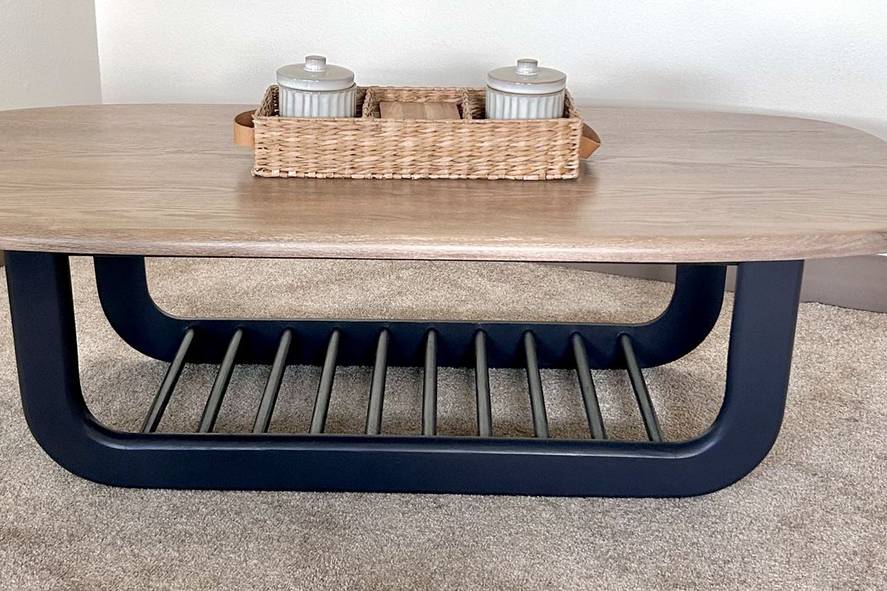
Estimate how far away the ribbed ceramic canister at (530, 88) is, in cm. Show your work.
Opposite edges: (485, 88), (565, 88)
Real size ≈ 10.5 cm
Apparent size = 565 - 485 = 80 px
Focal length ≈ 1060 px
Depth = focal length * real size / apparent size = 1060 * 10.5 / 80 = 139.1 cm
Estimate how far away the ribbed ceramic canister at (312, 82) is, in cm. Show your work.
Opposite edges: (277, 87), (356, 87)
Real size ≈ 10.2 cm
Apparent size = 356 - 277 = 79 px
Depth = focal length * real size / apparent size = 1060 * 10.2 / 79 = 136.9 cm
